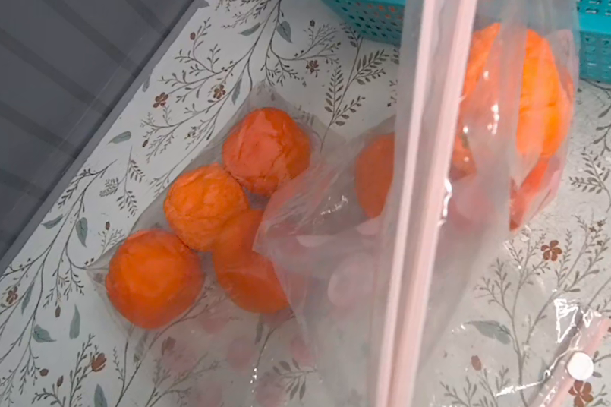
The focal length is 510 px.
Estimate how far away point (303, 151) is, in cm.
41.8
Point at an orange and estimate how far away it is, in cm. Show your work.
Position in the image: (152, 282)
Edges: (120, 246), (184, 311)
Apparent size = √((184 − 120)² + (311 − 246)²) = 91 px
Actual size ≈ 6.9 cm
Distance from the camera = focal length × actual size ÷ apparent size = 510 × 6.9 ÷ 91 = 38.7 cm
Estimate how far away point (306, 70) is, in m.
0.503
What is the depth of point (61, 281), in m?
0.505
